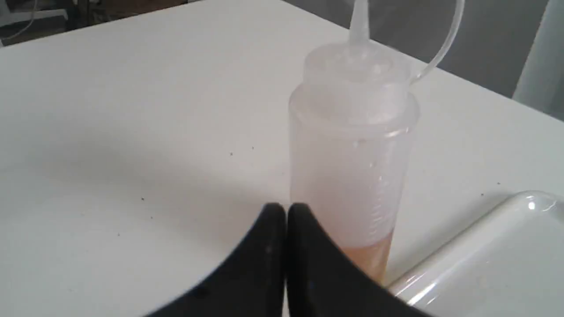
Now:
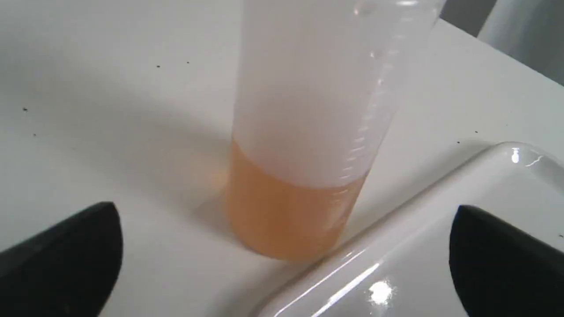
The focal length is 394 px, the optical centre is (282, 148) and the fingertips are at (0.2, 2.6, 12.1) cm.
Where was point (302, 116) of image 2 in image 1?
[334, 202]
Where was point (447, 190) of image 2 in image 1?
[470, 238]
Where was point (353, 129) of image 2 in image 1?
[369, 207]
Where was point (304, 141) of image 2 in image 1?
[339, 217]
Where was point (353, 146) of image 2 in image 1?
[373, 218]
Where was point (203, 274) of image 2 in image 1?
out of view
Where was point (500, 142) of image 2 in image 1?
[518, 192]
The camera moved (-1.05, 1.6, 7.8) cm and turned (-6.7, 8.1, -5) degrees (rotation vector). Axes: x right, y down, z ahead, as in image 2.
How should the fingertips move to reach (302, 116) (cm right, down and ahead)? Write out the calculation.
In image 1: (334, 202)
Lens distortion: small
With the camera's turn undone = (334, 202) rotated by (6.7, -8.1, 5) degrees = (275, 157)
Disparity in y = 157 − 116 = 41 px
Pixels from centre = 157 − 148 = 9 px
Depth = (focal length × move down − pixels from centre × move ahead) ÷ disparity = (394 × 1.6 − 9 × 7.8) ÷ 41 = (630.4 − 70.2) ÷ 41 = 560.2 ÷ 41 = 13.7 cm
Right of the camera = (x − centre x) × depth ÷ focal length = (302 − 282) × 13.7 ÷ 394 = 0.7 cm
Down from the camera = (y − centre y) × depth ÷ focal length = (116 − 148) × 13.7 ÷ 394 = -1.1 cm
From the fingertips = (right, down, depth) − fingertips = (0.7, -1.1, 13.7) − (0.2, 2.6, 12.1) = (0.5, -3.7, 1.6) cm
Would closing now pinch that exact spot? no
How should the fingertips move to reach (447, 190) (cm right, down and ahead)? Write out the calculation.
In image 1: (470, 238)
Lens distortion: small
With the camera's turn undone = (470, 238) rotated by (6.7, -8.1, 5) degrees = (397, 200)
Disparity in x = 397 − 447 = -50 px
Pixels from centre = 397 − 282 = 115 px
Depth = (focal length × move right − pixels from centre × move ahead) ÷ disparity = (394 × (-1.05) − 115 × 7.8) ÷ (-50) = (-413.7 − 897) ÷ (-50) = -1310.7 ÷ (-50) = 26.2 cm
Right of the camera = (x − centre x) × depth ÷ focal length = (447 − 282) × 26.2 ÷ 394 = 11.0 cm
Down from the camera = (y − centre y) × depth ÷ focal length = (190 − 148) × 26.2 ÷ 394 = 2.8 cm
From the fingertips = (right, down, depth) − fingertips = (11.0, 2.8, 26.2) − (0.2, 2.6, 12.1) = (10.8, 0.2, 14.1) cm
Would closing now pinch that exact spot? no
